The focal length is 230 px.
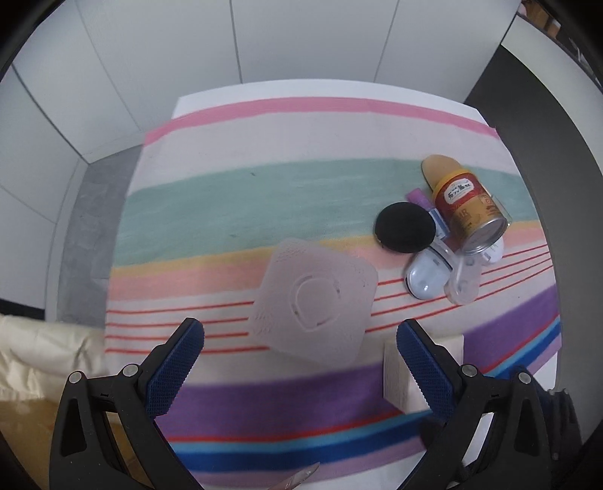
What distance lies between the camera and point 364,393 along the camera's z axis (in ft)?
0.51

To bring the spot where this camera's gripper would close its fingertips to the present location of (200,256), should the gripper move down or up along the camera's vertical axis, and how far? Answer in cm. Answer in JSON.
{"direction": "up", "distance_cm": 3.4}

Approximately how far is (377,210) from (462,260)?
0.10 metres

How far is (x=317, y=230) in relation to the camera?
0.19 metres

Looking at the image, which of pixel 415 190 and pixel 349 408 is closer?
pixel 349 408

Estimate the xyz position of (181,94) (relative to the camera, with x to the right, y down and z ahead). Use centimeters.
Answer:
(-42.0, -57.2, 59.4)

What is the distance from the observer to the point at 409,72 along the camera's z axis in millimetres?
558

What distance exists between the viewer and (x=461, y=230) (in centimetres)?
14.9

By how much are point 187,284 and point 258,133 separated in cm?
17.0

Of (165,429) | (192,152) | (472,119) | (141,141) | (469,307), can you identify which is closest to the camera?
(165,429)

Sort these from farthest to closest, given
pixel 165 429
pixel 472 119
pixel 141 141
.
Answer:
pixel 141 141 > pixel 472 119 > pixel 165 429

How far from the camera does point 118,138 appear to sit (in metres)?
0.69

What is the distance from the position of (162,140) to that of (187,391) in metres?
0.28

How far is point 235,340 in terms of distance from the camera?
0.17 meters

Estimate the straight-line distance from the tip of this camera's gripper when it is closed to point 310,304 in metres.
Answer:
0.05

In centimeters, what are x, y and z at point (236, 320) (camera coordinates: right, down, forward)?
(-4.9, 5.0, 17.0)

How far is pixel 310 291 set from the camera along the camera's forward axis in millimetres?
179

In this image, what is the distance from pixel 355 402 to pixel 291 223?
0.16m

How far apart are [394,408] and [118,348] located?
0.811ft

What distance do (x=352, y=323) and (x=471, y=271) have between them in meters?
0.13

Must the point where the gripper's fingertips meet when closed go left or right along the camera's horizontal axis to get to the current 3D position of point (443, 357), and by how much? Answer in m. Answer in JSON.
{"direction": "right", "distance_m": 0.056}

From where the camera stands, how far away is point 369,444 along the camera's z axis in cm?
14.2

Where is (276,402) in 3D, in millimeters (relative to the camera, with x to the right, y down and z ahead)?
(-18, 114, 153)

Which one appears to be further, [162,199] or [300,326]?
[162,199]

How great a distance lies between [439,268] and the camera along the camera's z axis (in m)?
0.17

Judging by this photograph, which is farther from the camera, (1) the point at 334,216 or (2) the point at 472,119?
(2) the point at 472,119

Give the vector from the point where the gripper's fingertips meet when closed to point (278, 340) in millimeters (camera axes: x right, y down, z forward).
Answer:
(-16, 30, 37)
